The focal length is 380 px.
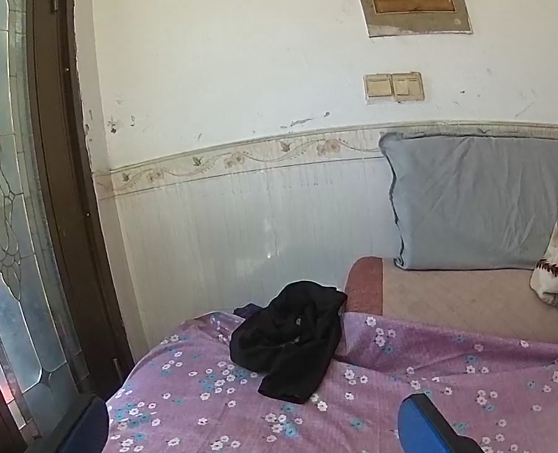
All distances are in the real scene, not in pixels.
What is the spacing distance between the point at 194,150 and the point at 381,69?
65.1 centimetres

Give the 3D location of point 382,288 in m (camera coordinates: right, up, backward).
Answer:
(0.264, -0.150, -0.934)

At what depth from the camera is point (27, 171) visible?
0.981m

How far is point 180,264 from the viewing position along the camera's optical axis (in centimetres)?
132.4

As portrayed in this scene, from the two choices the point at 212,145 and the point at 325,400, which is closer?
the point at 325,400

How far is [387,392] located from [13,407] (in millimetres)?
1005

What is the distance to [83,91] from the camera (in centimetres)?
120.5

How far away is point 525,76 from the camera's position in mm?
930

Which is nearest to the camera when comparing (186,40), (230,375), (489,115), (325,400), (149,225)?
(325,400)

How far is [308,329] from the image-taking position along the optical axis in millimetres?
958

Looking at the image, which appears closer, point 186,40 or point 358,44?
point 358,44

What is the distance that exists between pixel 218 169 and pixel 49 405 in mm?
936

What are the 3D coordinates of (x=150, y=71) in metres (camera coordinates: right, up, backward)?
(-0.439, 0.569, -1.227)

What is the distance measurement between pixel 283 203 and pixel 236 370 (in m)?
0.535

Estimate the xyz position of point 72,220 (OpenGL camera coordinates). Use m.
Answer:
(-0.693, 0.040, -1.160)

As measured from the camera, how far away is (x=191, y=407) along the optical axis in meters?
0.756

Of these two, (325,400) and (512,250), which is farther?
(512,250)

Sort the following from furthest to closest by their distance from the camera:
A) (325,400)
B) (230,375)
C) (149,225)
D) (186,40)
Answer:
1. (149,225)
2. (186,40)
3. (230,375)
4. (325,400)

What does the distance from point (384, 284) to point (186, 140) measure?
2.554 ft

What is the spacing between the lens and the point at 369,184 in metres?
1.109

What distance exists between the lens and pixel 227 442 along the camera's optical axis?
631 millimetres

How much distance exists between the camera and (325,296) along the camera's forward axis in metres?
0.970

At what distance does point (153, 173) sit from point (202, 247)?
31.9 centimetres
